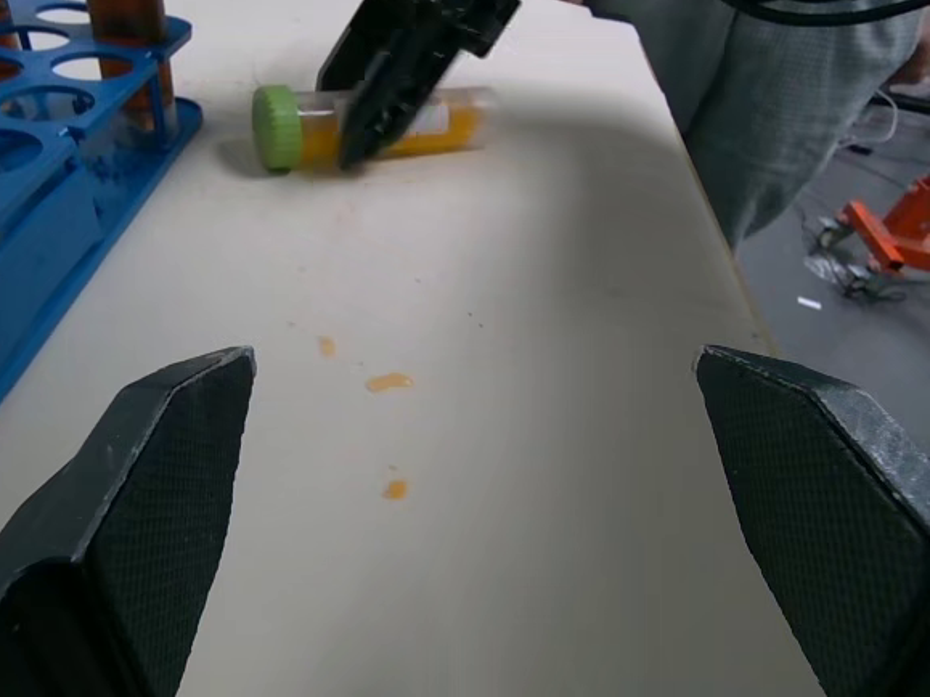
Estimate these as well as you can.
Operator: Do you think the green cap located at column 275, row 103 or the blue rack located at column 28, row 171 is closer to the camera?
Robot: the blue rack
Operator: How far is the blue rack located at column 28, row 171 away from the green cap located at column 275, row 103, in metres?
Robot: 0.108 m
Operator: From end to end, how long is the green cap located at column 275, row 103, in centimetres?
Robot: 3.4 cm
